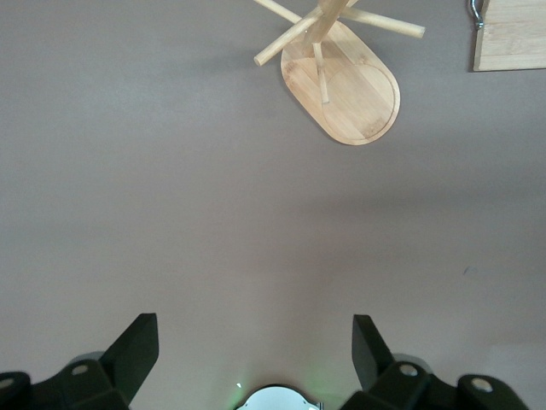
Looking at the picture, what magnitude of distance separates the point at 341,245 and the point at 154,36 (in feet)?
1.56

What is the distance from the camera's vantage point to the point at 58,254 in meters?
0.63

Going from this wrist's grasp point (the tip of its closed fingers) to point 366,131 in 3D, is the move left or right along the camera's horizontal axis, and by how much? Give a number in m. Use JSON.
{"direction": "right", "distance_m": 0.162}

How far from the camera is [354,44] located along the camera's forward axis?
1.696ft

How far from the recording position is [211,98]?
548 mm

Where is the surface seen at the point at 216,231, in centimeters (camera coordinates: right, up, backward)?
(-11.0, -4.3, -61.3)

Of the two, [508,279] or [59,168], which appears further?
[508,279]

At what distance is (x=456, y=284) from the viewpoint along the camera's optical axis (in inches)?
25.26

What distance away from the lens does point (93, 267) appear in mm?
633

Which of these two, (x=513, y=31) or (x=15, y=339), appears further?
(x=15, y=339)

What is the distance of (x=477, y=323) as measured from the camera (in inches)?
26.21

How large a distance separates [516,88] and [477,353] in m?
0.52

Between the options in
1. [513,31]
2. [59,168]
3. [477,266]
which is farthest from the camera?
[477,266]

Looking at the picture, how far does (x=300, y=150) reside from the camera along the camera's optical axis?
572 mm

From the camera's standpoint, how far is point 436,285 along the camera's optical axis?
25.31 inches

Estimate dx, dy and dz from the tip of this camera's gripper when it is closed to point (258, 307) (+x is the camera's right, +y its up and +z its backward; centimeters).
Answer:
(-2.5, -13.5, -49.3)

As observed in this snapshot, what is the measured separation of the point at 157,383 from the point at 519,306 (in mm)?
768

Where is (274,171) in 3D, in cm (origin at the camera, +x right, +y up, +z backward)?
(-0.3, 6.6, -58.2)

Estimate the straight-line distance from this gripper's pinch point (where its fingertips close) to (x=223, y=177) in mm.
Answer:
444

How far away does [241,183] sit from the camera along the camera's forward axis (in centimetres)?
58.8

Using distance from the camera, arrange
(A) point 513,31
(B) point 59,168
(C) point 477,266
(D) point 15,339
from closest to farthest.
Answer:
(A) point 513,31, (B) point 59,168, (C) point 477,266, (D) point 15,339

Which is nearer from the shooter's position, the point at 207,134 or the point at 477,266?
the point at 207,134

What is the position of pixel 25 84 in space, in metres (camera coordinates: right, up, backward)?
(-0.415, 0.205, -0.543)

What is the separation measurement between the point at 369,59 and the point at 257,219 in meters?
0.33

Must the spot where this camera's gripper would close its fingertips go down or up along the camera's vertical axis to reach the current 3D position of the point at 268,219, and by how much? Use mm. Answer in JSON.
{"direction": "up", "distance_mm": 42}

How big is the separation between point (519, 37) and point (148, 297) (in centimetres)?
78.2

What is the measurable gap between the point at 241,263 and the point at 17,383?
0.54 metres
